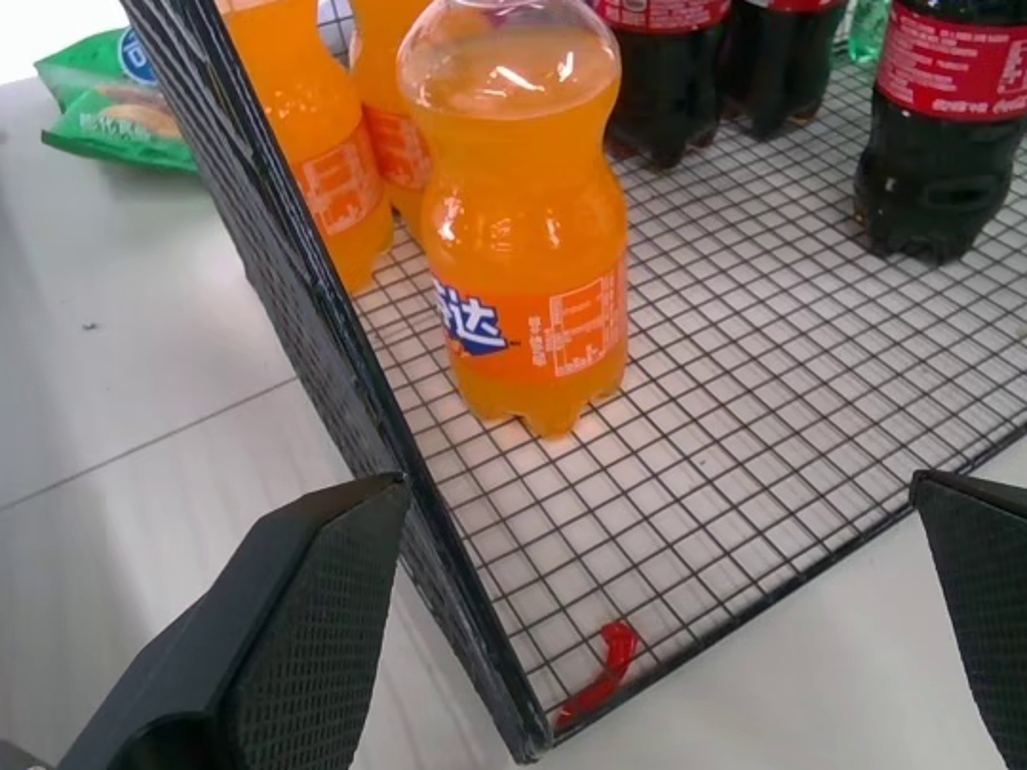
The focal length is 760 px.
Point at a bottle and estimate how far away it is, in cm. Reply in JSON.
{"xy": [506, 65], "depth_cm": 17.8}
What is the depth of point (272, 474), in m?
0.25
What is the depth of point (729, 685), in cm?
20.0
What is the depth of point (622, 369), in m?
0.26
